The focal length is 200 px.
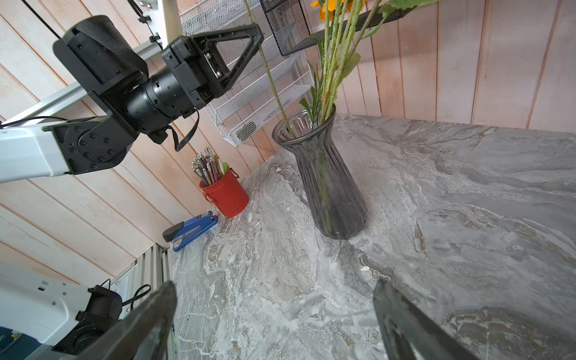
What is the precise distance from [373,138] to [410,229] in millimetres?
278

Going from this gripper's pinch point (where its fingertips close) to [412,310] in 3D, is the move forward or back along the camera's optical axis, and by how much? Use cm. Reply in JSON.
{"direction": "back", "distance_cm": 2.3}

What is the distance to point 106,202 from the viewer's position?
0.583 metres

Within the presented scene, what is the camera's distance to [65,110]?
49.2 cm

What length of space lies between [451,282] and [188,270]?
523 mm

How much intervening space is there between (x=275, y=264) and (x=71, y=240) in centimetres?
60.2

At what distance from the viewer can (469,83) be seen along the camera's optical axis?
39.6cm

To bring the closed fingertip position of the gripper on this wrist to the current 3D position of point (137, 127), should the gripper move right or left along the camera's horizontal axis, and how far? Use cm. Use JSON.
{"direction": "left", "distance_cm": 18.2}

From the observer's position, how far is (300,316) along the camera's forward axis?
1.025 feet

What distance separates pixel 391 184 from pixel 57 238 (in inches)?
33.88

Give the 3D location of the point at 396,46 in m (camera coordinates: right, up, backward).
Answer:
(0.284, 0.290, -0.475)

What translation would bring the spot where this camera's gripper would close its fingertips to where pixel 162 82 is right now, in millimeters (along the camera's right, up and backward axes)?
(-141, 160, -153)

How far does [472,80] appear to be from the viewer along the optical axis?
389 millimetres

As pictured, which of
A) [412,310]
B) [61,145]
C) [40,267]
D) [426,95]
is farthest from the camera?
[40,267]

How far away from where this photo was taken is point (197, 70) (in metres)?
0.226

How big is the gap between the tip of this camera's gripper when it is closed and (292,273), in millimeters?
301

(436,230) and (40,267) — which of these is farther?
(40,267)

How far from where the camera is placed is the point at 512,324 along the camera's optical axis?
213 millimetres

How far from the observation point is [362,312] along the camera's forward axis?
11.01 inches

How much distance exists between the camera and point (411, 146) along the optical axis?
0.454 metres

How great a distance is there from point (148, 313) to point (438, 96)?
0.601 metres

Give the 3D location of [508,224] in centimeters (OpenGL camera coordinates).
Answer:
(31.7, -6.0, -27.4)

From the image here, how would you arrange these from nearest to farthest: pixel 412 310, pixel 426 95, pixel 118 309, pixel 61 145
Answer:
pixel 412 310 < pixel 61 145 < pixel 118 309 < pixel 426 95

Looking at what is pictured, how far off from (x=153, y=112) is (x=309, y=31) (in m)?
0.512

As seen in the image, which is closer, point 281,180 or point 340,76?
point 340,76

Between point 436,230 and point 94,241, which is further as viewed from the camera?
point 94,241

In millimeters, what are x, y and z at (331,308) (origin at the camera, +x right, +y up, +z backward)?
(83, -184, -302)
